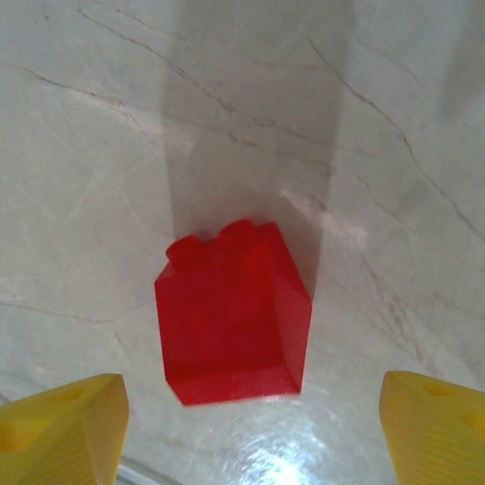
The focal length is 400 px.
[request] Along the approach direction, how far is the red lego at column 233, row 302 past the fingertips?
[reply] ~0.3 in
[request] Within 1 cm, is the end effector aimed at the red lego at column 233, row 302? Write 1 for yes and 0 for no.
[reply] 0
